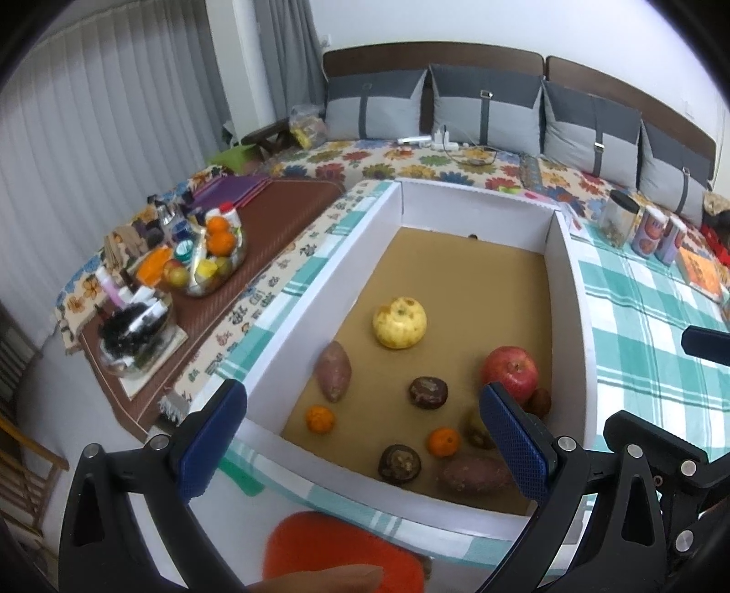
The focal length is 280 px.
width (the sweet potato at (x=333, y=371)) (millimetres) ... 42
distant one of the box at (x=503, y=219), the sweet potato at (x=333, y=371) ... box
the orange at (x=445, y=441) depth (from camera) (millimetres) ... 247
